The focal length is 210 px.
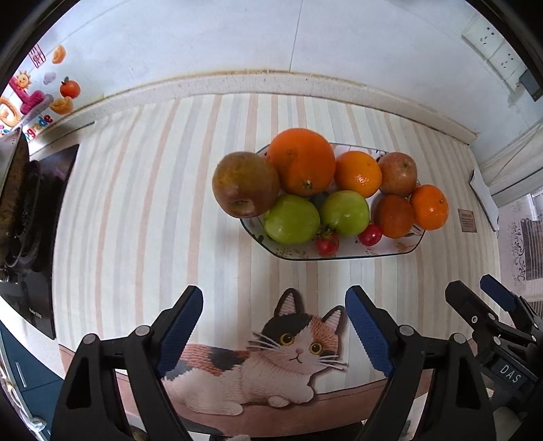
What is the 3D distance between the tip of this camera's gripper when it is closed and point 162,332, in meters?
0.075

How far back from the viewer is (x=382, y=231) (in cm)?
23.2

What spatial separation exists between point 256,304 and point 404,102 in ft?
1.472

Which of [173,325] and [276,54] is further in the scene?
[276,54]

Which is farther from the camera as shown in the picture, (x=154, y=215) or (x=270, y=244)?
(x=154, y=215)

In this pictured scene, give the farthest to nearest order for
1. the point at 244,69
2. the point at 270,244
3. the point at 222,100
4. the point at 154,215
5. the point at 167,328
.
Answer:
1. the point at 222,100
2. the point at 244,69
3. the point at 154,215
4. the point at 270,244
5. the point at 167,328

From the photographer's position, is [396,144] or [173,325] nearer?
[173,325]

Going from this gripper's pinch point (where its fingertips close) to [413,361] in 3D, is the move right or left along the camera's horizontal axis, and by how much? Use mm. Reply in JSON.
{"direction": "right", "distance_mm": 53}

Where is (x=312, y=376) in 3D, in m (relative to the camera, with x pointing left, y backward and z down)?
(-0.050, -0.212, 0.183)

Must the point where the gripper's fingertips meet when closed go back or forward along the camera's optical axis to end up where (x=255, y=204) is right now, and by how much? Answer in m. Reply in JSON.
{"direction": "forward", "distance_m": 0.051}

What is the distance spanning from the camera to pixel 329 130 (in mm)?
298

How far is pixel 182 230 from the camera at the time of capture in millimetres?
244

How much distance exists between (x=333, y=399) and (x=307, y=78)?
1.599ft

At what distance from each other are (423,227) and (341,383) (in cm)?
23.2

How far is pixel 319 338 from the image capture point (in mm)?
225

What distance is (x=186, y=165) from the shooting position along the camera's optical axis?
26.5 cm

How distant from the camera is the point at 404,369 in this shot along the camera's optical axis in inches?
1.99

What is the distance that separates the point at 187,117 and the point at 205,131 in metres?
0.053

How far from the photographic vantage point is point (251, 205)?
0.597 feet

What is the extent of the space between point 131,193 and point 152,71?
0.723ft

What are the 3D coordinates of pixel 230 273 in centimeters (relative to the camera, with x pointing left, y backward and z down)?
(5.0, -23.6, 5.0)

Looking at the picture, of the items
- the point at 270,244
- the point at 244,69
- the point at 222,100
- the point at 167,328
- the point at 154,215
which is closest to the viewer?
the point at 167,328

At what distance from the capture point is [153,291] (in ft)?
0.730

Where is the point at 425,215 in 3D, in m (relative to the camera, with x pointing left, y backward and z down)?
(-0.190, -0.209, -0.019)

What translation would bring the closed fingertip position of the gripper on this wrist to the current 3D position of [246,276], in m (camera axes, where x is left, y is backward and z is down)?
(0.030, -0.107, 0.019)

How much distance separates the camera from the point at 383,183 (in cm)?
24.0

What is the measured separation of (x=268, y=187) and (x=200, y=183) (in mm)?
122
